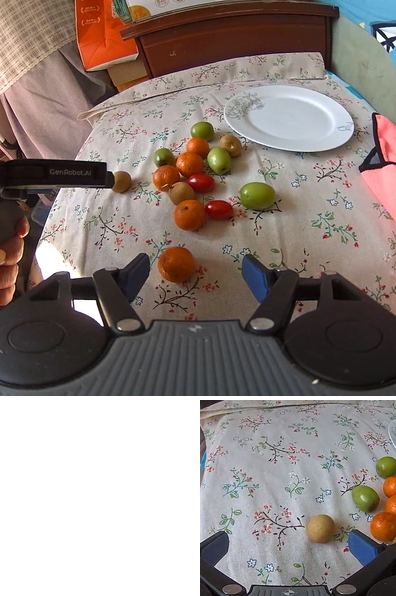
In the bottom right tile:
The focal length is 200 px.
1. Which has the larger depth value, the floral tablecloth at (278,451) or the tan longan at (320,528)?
the floral tablecloth
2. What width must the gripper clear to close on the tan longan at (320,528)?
2.9 centimetres
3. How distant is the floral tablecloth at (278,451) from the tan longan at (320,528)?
14.3 centimetres
